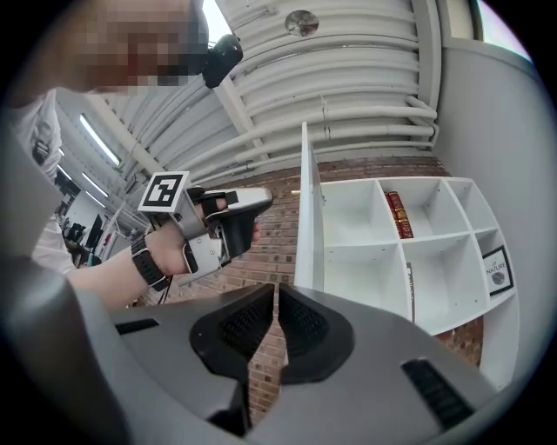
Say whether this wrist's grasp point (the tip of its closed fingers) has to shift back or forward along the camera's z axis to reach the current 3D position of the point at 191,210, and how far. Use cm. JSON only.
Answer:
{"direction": "forward", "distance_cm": 3.6}

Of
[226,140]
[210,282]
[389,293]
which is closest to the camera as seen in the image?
[389,293]

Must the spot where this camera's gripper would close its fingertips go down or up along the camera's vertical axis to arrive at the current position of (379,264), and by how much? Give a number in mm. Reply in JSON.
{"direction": "down", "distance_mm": 147}

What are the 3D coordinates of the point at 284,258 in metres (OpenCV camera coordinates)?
(0.034, 0.232, 0.796)

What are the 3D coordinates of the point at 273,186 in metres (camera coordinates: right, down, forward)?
(-0.047, -0.328, 1.209)

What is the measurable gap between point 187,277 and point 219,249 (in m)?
0.056

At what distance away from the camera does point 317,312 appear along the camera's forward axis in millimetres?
64

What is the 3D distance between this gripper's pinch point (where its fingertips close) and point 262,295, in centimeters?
1.8

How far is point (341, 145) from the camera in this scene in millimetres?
984

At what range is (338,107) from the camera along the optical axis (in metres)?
0.973

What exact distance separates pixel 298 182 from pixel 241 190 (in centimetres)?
102.2

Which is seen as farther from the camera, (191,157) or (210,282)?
(191,157)

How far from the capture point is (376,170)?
3.003 ft

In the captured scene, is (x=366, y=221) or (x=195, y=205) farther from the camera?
(x=366, y=221)

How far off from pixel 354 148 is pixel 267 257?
114.1 cm

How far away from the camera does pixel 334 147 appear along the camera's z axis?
3.284 ft

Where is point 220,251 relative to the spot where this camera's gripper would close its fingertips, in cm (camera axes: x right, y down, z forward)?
(-6.9, -1.3, 5.6)

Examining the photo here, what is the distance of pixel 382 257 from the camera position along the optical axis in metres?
0.463

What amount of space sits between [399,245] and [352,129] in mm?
950

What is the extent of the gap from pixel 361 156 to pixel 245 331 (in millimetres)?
1441

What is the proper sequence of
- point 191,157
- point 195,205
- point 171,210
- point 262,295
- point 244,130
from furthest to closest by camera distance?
1. point 191,157
2. point 244,130
3. point 195,205
4. point 171,210
5. point 262,295

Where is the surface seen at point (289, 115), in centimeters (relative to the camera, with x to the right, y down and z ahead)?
(10.9, -108.8, 113.0)

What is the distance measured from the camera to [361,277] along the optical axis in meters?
0.525

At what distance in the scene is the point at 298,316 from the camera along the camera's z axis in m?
0.080

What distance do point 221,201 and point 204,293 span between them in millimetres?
986

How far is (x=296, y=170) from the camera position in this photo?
4.050ft

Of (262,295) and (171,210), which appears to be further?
(171,210)
